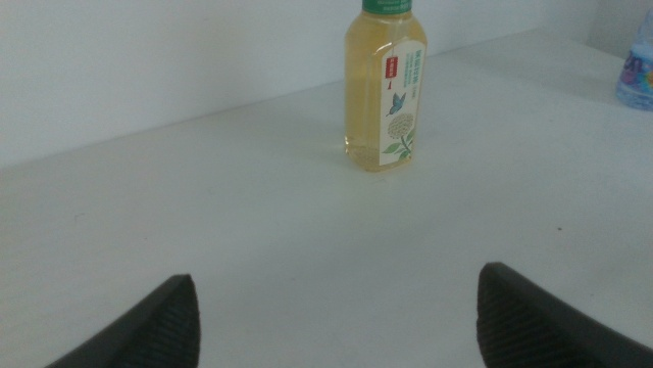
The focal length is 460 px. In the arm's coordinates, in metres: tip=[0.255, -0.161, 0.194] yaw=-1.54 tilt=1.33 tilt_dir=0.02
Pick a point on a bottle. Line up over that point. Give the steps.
Bottle: at (386, 37)
Going straight down, the gripper lands: below the picture
Gap right in the picture ≈ 0.045 m
Gap up in the picture ≈ 0.290 m
Picture right, in the arm's axes = (cos(yaw), sin(yaw)) = (cos(-1.54), sin(-1.54)) = (0.031, -1.000)
Picture up, in the arm's axes = (-sin(yaw), cos(yaw)) = (1.000, 0.031)
Move = gap right × picture right + gap up × picture up = 0.045 × (0.031, -1.000) + 0.290 × (1.000, 0.031) = (0.291, -0.036) m
New position = tip + move = (0.255, -0.161) + (0.291, -0.036) = (0.546, -0.197) m
Distance to move = √(0.291² + (-0.036)²) = 0.293 m
Already lined up (within 0.02 m)? 0.293 ≥ 0.02, so no
